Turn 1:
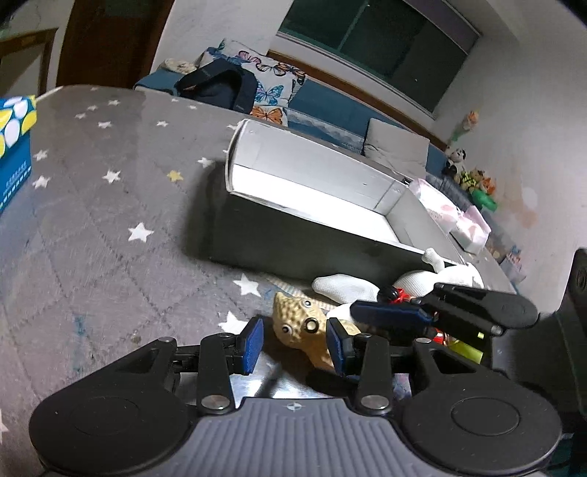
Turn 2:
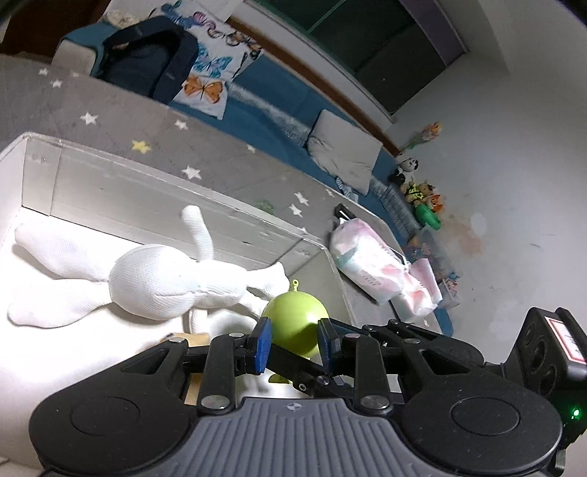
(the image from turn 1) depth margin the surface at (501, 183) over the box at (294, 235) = 163.1 centimeters
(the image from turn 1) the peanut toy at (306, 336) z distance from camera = 16.3 centimeters
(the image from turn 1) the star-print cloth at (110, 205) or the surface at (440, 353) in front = The surface at (440, 353)
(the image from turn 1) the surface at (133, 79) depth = 150.6 centimeters
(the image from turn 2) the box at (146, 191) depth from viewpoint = 16.5 centimeters
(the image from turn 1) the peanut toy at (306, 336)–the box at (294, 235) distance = 8.7 centimeters
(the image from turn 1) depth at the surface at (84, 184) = 21.6 centimeters
